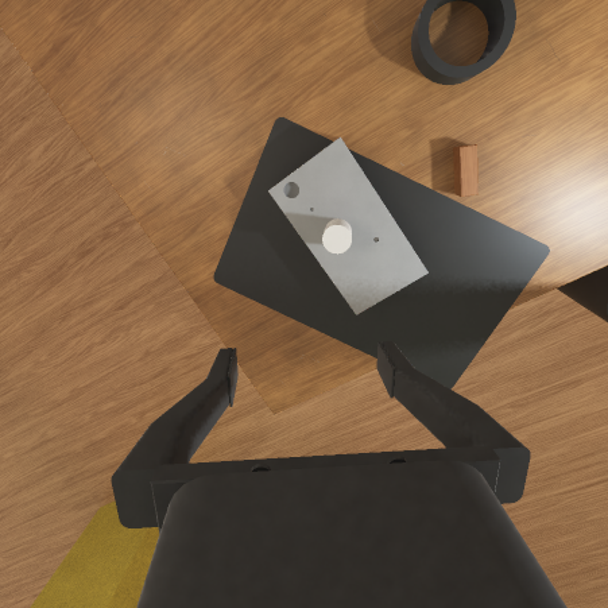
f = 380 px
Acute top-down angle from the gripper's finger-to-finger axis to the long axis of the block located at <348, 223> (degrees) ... 55
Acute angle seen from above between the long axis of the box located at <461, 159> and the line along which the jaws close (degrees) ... 82
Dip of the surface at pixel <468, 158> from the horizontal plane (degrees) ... 0
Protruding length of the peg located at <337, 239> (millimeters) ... 43
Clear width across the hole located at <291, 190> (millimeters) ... 20
